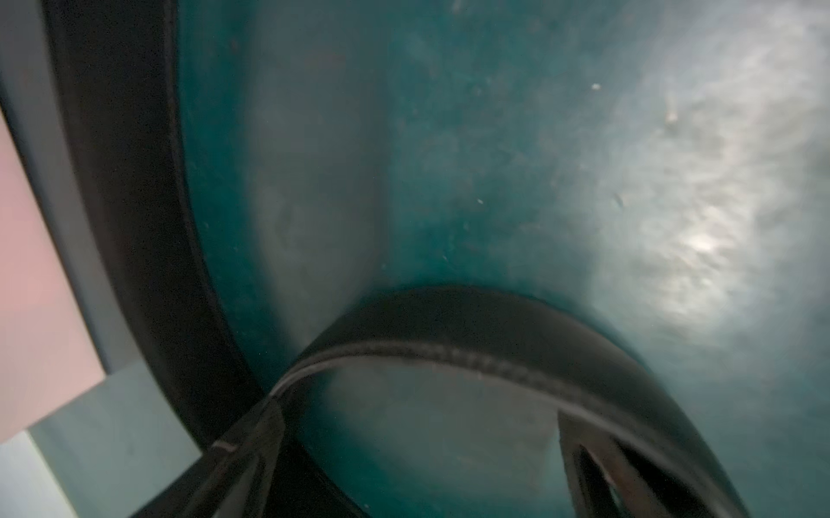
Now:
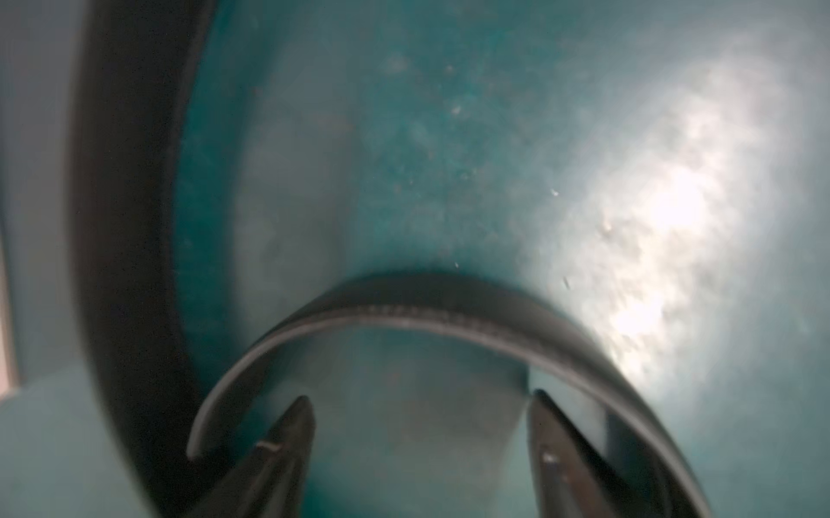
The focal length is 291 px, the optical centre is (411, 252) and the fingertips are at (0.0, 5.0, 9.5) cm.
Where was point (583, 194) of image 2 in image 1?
[636, 79]
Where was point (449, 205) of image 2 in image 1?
[463, 131]
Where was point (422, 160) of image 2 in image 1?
[425, 81]
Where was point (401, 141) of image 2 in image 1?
[398, 63]
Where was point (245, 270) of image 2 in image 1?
[268, 242]
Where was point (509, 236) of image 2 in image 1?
[540, 155]
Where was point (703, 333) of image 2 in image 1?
[817, 235]
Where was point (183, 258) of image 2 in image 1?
[206, 240]
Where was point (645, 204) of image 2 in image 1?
[727, 75]
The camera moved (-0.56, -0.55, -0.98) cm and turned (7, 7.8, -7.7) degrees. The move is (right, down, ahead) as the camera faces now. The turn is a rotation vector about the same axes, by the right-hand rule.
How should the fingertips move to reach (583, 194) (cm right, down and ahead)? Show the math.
Match in image 1: (636, 79)
Lens distortion: small, but non-square pixels can throw off triangulation
Estimated depth: about 8.5 cm
Right of the camera = (x - centre x) * depth / focal length = (583 - 411) * 8.5 / 291 = 5.0 cm
Down from the camera = (y - centre y) * depth / focal length = (194 - 252) * 8.5 / 291 = -1.7 cm
From the fingertips = (right, down, depth) - fingertips = (5.0, -1.7, 8.5) - (0.0, 5.0, 9.5) = (5.0, -6.7, -1.0) cm
Is that point where the fingertips would close? no
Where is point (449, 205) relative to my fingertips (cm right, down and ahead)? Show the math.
Match in image 1: (463, 131)
Lens distortion: small, but non-square pixels can throw off triangulation
Estimated depth: about 9.4 cm
Right of the camera = (x - centre x) * depth / focal length = (449 - 411) * 9.4 / 291 = 1.2 cm
Down from the camera = (y - centre y) * depth / focal length = (205 - 252) * 9.4 / 291 = -1.5 cm
From the fingertips = (right, down, depth) - fingertips = (1.2, -1.5, 9.4) - (0.0, 5.0, 9.5) = (1.2, -6.5, -0.1) cm
Is that point where the fingertips would close? no
